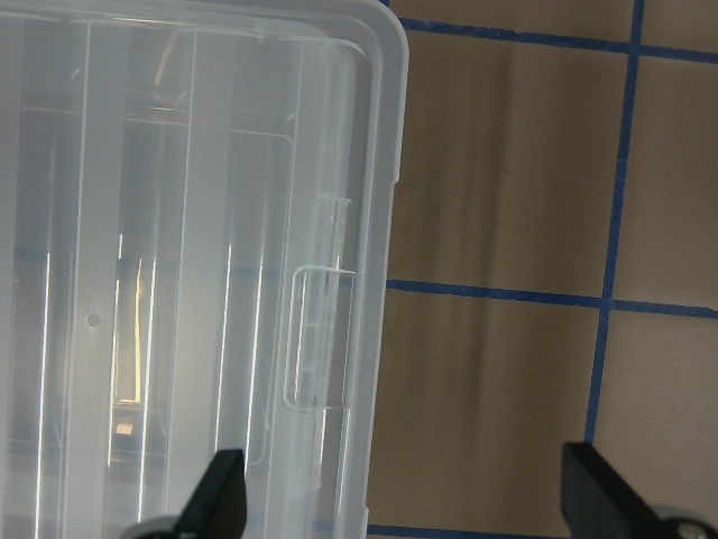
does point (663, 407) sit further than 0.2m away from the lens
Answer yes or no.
yes
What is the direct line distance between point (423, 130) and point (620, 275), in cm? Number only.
23.2
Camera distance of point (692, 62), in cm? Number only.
48.4
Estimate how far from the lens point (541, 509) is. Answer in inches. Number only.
20.0
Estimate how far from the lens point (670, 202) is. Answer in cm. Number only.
49.3
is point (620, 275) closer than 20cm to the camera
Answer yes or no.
no
